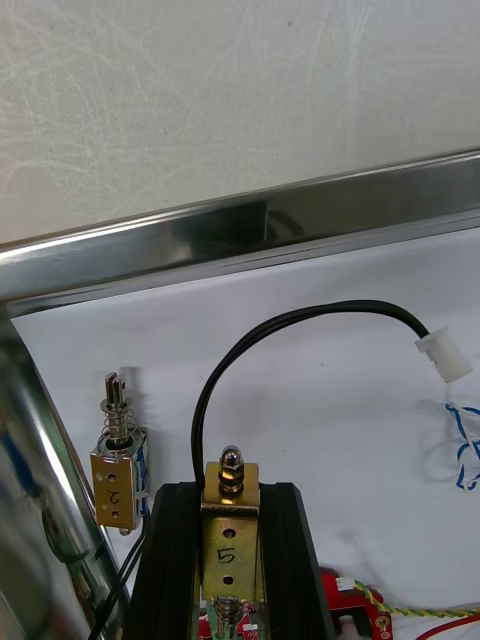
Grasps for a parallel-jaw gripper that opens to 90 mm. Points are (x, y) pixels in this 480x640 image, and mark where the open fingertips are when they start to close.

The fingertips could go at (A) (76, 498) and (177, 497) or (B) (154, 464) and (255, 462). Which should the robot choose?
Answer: A

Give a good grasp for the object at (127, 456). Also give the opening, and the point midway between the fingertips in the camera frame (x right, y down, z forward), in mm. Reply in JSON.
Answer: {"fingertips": [[63, 449], [180, 447]], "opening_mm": 38, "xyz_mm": [-35, 45, 128]}

